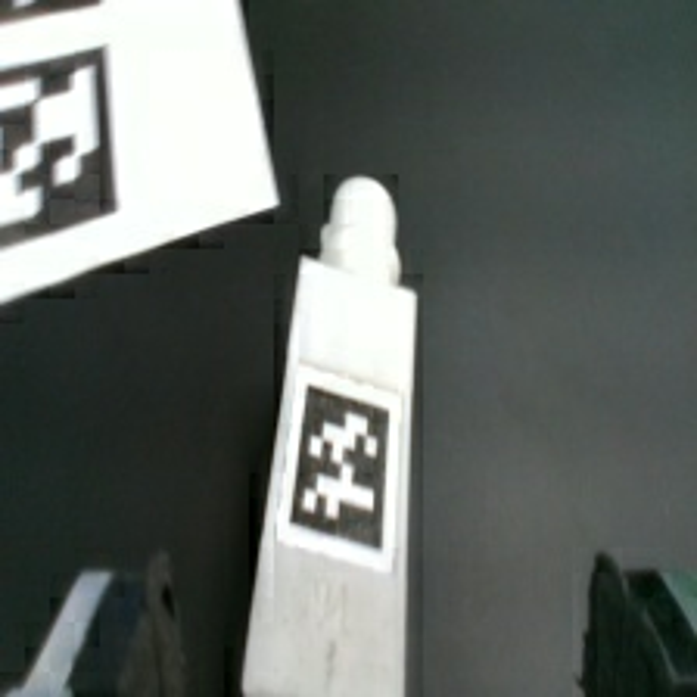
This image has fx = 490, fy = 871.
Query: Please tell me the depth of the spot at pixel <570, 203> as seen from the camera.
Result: The camera is 18.8 centimetres from the spot at pixel <570, 203>.
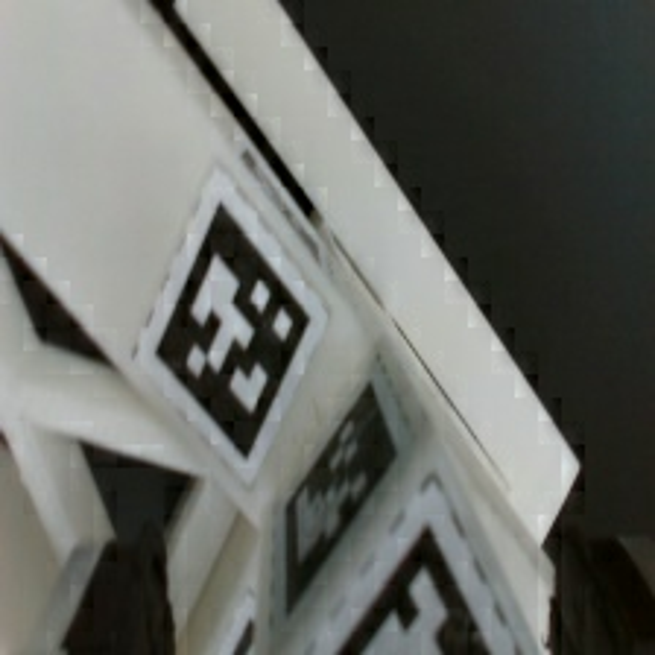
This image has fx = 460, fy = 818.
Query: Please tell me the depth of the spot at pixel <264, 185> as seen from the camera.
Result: The camera is 8.7 centimetres from the spot at pixel <264, 185>.
